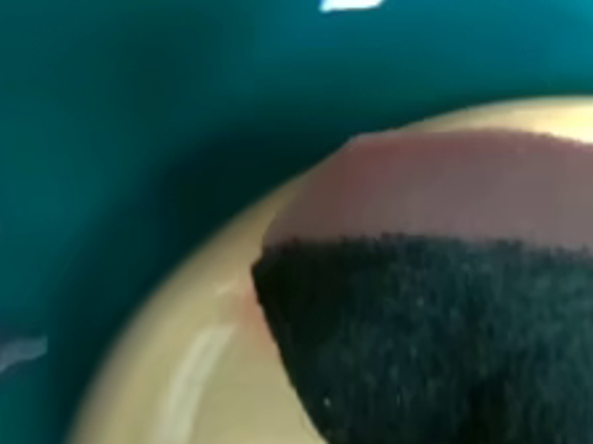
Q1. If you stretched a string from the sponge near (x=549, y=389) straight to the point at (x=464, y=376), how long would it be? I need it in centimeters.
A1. Approx. 0.8 cm

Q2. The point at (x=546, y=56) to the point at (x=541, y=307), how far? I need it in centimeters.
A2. Approx. 9.6 cm

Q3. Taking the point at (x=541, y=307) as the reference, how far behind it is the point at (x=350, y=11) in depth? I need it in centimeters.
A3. Approx. 8.1 cm

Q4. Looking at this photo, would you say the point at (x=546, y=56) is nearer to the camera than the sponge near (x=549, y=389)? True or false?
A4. False

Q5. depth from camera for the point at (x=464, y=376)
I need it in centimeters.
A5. Approx. 7.4 cm

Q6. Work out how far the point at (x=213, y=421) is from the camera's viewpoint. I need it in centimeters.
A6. Approx. 17.9 cm

